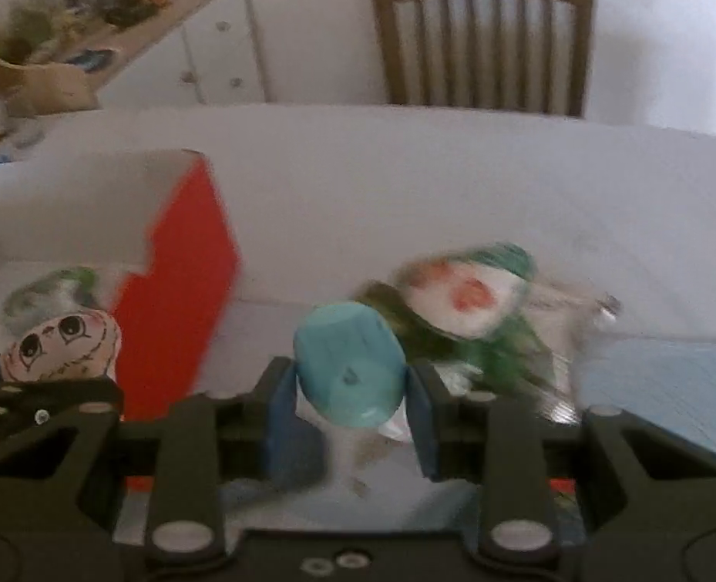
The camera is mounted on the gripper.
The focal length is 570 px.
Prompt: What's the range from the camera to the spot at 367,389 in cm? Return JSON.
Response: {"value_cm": 12.5}

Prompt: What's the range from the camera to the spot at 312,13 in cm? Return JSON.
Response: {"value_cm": 101.8}

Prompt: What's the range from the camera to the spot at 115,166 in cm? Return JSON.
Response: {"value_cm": 36.3}

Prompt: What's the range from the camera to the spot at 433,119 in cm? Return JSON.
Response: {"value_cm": 52.0}

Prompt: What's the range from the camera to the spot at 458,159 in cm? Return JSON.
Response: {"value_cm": 46.9}

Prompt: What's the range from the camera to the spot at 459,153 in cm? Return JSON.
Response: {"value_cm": 47.6}

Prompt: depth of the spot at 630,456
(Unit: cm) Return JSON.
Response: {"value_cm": 7.5}

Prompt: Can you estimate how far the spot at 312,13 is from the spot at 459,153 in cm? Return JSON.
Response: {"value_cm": 70.5}

